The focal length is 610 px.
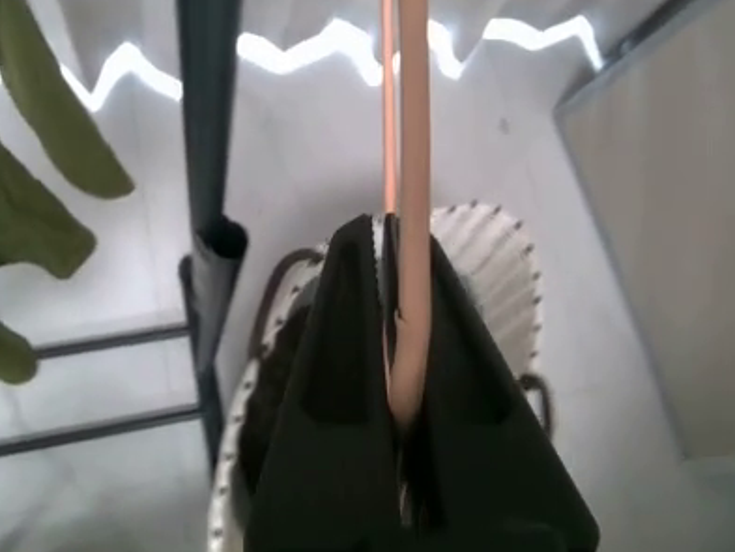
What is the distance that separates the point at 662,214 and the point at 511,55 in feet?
1.62

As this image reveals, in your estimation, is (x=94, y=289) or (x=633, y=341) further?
(x=633, y=341)

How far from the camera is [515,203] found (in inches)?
51.25

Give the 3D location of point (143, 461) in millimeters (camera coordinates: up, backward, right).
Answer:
(-304, -980, -371)

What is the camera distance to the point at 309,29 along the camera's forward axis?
1166 mm

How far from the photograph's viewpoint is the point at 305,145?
3.920 ft

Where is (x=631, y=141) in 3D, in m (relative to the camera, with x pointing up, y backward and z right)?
(0.278, -1.255, 0.537)

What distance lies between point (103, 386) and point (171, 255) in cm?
25.2

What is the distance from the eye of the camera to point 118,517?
95.2 centimetres

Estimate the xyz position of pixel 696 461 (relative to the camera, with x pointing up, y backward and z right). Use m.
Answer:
(-0.364, -1.236, 0.646)

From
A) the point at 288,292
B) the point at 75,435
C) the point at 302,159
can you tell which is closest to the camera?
the point at 288,292

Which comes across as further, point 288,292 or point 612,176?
point 612,176

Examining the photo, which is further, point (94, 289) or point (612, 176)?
point (612, 176)

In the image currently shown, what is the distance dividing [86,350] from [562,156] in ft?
3.48

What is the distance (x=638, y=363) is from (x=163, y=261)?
968 millimetres

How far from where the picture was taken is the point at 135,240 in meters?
1.06

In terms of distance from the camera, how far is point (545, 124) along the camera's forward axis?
54.12 inches

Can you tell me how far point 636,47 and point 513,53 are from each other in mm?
277

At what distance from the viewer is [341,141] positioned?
122.1 centimetres

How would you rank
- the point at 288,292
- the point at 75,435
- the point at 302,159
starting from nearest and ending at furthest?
the point at 288,292, the point at 75,435, the point at 302,159

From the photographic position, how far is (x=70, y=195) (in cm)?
104.7

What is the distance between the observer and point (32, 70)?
1.245 feet

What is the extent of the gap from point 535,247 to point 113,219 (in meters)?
0.84
